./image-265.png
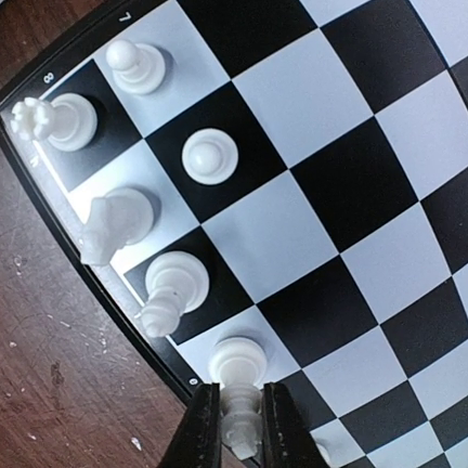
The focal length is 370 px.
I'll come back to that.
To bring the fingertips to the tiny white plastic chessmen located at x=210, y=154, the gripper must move 9 mm to the left, 59 mm up and 36 mm forward.
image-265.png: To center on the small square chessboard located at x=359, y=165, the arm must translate right.
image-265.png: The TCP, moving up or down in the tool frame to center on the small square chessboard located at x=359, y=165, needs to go 55 mm up.
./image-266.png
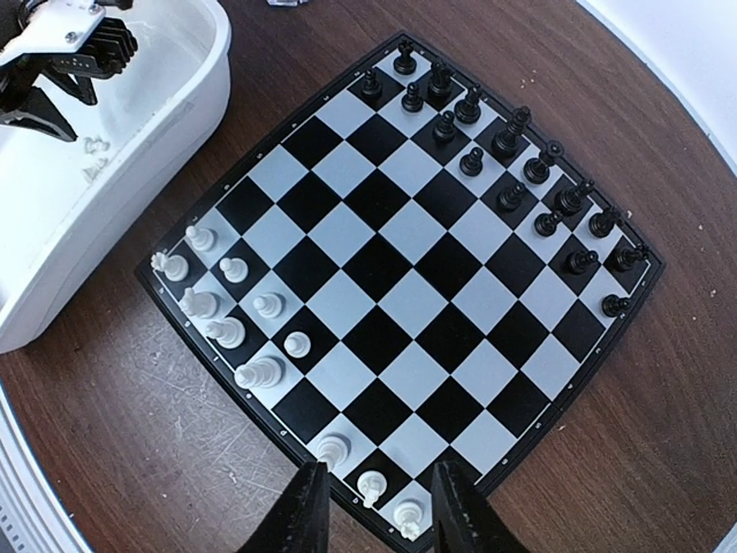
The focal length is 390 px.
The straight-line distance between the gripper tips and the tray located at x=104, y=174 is 221 mm.
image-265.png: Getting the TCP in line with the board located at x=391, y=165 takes 47 mm to the right and 55 mm up.
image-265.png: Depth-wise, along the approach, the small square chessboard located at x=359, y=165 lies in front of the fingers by 41 mm.
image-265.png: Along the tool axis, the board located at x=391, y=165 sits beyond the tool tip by 41 mm.
